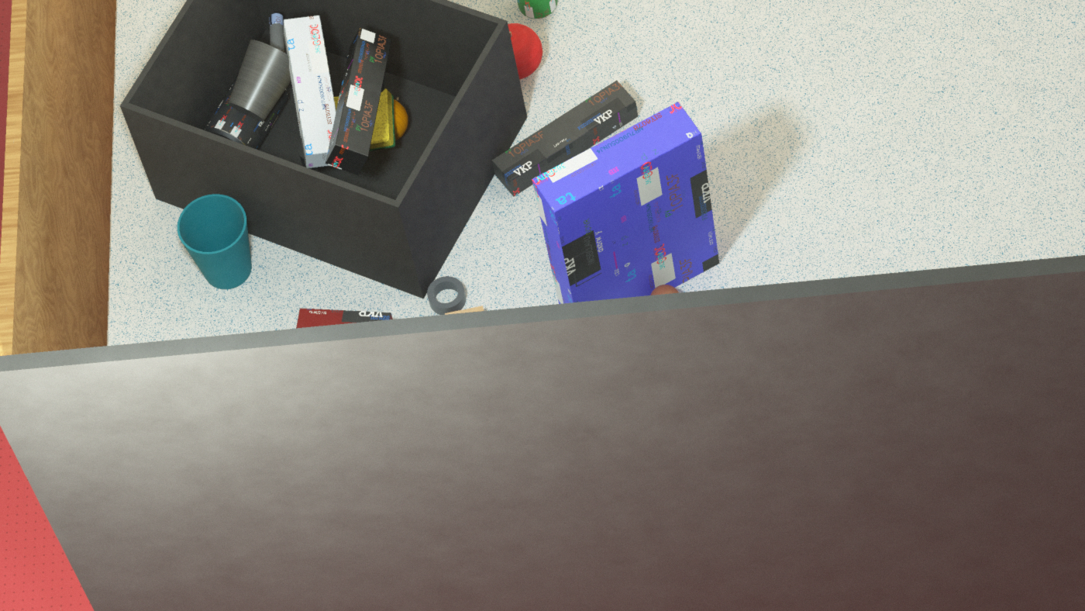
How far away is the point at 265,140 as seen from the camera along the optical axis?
4720mm

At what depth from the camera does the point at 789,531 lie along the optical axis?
4.30 m

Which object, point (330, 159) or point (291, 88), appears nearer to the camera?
point (330, 159)

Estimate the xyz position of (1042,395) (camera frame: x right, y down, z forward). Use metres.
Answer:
(0.565, 0.102, 4.040)

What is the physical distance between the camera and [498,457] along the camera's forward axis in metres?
4.11

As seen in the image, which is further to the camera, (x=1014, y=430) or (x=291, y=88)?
(x=291, y=88)

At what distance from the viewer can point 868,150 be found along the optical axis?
15.121 ft

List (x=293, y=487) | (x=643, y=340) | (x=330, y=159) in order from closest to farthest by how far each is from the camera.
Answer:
(x=643, y=340) → (x=293, y=487) → (x=330, y=159)

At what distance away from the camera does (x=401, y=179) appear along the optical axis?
4664 millimetres

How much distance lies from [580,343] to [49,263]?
104.5cm

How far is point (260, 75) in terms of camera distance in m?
4.61

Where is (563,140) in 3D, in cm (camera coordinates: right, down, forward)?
(2.7, -21.3, 462.5)

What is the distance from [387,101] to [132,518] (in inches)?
28.34

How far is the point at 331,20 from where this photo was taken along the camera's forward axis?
4.71m

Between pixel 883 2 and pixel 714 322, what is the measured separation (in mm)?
984

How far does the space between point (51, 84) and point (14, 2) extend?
15.0 cm

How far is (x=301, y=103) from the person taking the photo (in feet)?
14.90
